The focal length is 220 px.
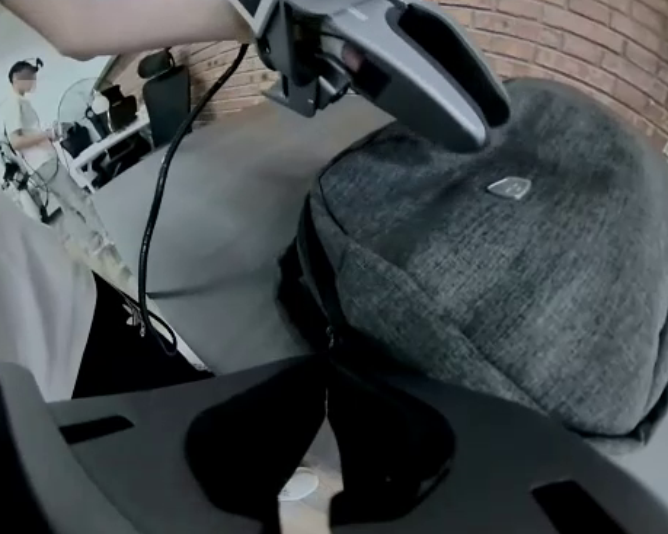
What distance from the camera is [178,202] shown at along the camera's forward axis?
11.32 inches

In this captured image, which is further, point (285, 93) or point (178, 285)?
point (178, 285)

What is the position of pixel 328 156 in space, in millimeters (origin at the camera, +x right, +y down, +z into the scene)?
(-9, -182, 335)

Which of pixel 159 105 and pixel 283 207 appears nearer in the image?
pixel 283 207

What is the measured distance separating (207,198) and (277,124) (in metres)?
0.33

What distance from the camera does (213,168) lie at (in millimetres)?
352

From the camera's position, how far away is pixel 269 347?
0.15 meters

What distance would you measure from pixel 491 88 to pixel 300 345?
0.679ft

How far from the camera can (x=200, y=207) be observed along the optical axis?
0.899 ft

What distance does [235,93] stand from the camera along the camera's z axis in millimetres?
876

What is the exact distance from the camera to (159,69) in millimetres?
744

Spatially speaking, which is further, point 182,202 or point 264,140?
point 264,140

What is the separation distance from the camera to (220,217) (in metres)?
0.26

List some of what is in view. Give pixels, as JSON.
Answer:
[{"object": "zipper", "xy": [329, 336]}]

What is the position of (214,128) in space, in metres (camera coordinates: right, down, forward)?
(-0.356, -0.407, 0.531)

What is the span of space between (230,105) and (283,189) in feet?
3.71

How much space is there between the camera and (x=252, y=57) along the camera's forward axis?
0.69 m

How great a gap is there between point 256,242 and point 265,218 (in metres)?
0.04
